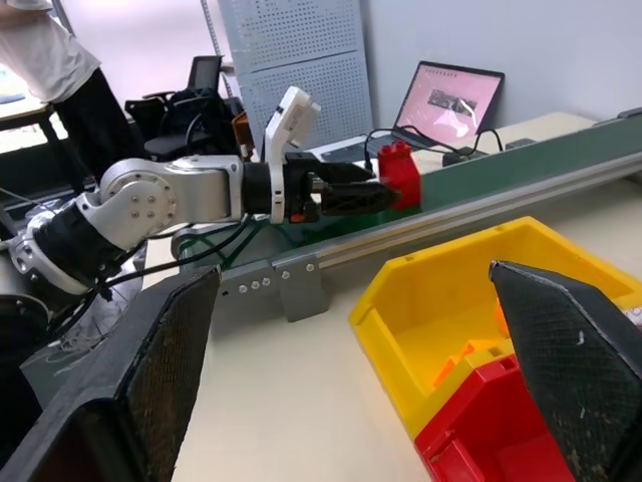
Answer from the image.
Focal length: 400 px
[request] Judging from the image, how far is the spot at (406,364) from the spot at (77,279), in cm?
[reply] Looks like 27.3 cm.
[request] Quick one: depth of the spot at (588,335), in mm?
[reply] About 67 mm.
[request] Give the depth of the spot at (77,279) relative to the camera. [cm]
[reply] 32.8 cm.
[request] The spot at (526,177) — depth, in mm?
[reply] It's roughly 427 mm from the lens.
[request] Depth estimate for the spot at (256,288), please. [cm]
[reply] That's 36.6 cm.
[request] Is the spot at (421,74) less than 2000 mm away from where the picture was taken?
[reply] Yes.
